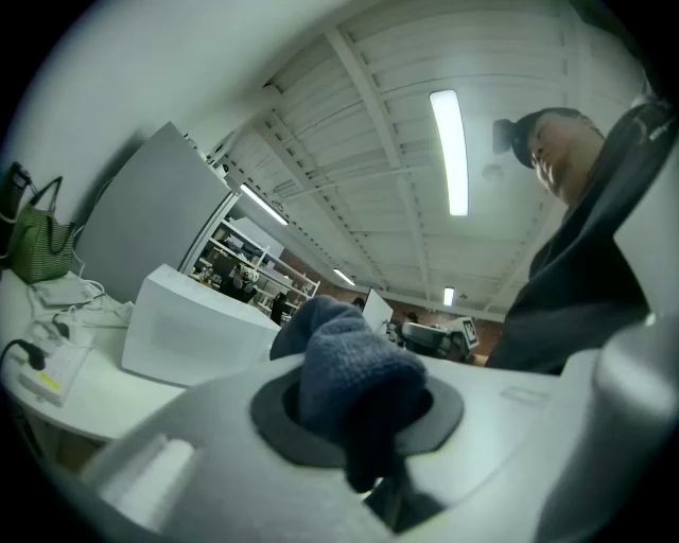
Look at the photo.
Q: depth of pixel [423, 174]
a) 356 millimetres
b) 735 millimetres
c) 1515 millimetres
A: c
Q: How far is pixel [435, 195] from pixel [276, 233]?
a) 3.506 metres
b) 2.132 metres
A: a
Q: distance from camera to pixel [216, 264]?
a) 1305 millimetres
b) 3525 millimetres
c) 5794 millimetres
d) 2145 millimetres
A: d
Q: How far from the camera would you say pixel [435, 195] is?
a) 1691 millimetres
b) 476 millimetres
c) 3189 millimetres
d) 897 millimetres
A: a
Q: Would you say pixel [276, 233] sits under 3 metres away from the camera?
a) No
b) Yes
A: a
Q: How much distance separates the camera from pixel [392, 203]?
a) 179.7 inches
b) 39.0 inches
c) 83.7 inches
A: c
